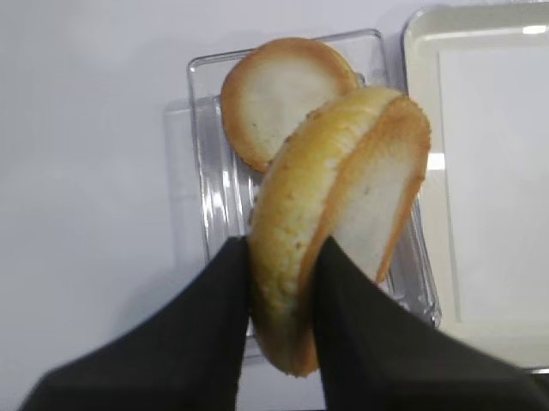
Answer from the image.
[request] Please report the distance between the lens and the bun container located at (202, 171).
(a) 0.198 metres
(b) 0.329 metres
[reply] (b)
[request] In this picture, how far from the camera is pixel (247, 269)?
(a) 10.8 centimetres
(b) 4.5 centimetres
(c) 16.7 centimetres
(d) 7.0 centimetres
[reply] (a)
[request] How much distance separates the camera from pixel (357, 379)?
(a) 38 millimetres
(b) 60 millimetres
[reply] (b)
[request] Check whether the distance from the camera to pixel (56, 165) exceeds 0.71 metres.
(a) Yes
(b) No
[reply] (b)
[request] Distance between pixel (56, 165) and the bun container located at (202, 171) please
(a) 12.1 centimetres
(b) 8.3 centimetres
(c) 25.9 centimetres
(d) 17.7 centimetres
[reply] (a)
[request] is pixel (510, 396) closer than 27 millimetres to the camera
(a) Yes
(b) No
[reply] (b)
